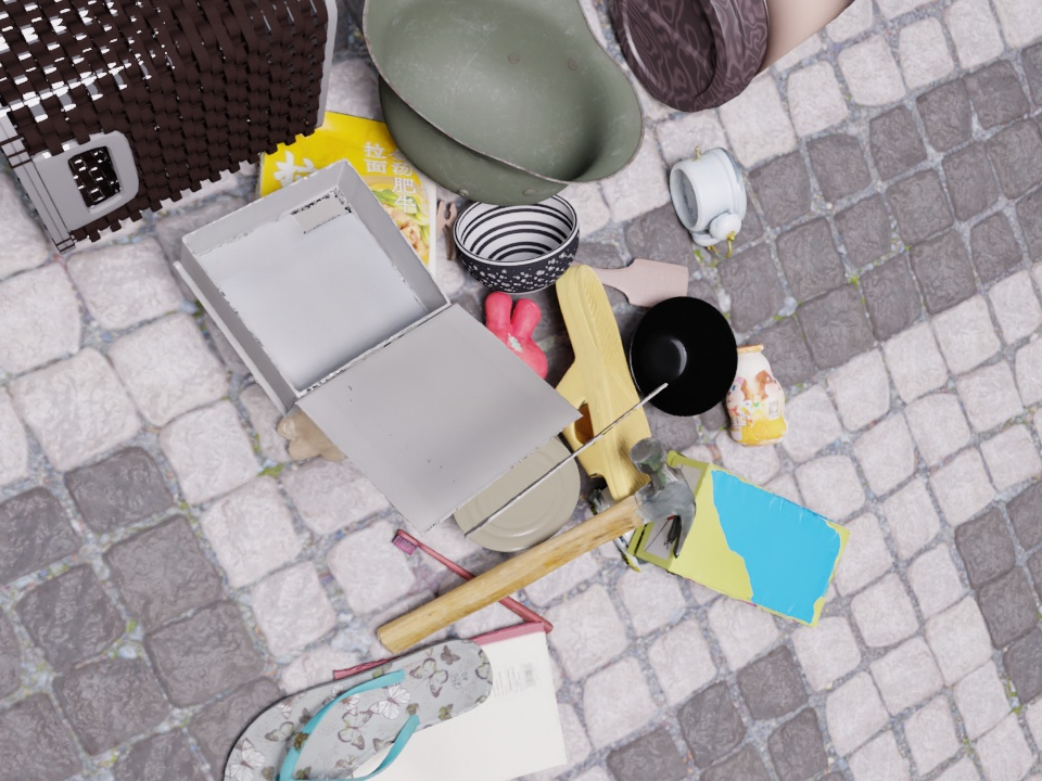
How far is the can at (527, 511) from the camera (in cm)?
95.6
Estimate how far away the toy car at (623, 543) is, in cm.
104.3
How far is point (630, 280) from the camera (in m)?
1.043
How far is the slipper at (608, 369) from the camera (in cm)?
98.9
